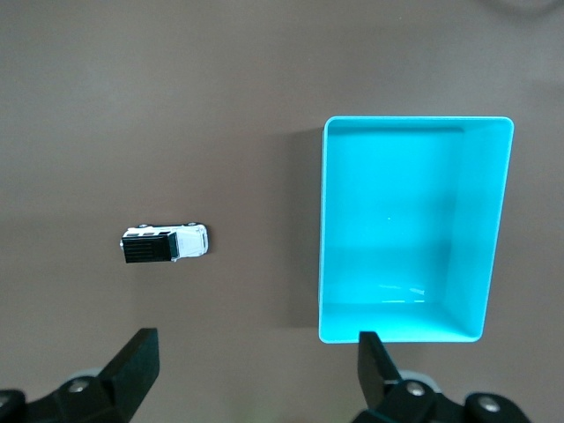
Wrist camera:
Query: how far away is the white jeep toy from the camera in this shot
In cm, please. Leave out the unit.
Result: 51.3
Query: How far left or right of the fingertips is the white jeep toy in cm? Leave out the unit. Positive means right.
Result: -19.5
